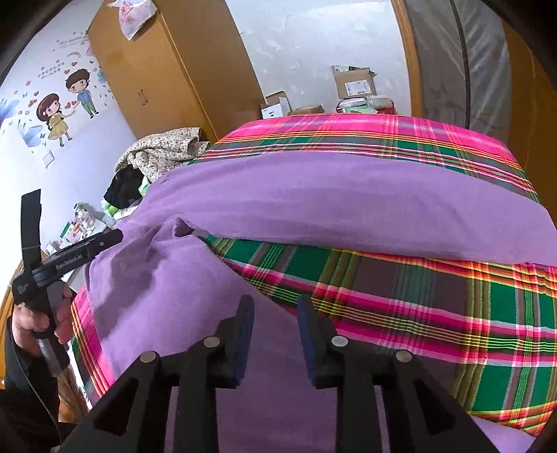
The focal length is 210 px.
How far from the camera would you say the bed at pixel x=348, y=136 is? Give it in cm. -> 35.4 cm from the camera.
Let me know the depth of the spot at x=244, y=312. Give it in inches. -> The depth is 4.0 in.
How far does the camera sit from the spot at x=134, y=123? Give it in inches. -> 43.2 in or so.
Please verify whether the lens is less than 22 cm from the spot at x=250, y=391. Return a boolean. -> True
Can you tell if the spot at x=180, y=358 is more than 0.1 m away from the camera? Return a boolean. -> False
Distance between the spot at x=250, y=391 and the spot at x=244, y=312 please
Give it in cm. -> Roughly 7.6 cm.
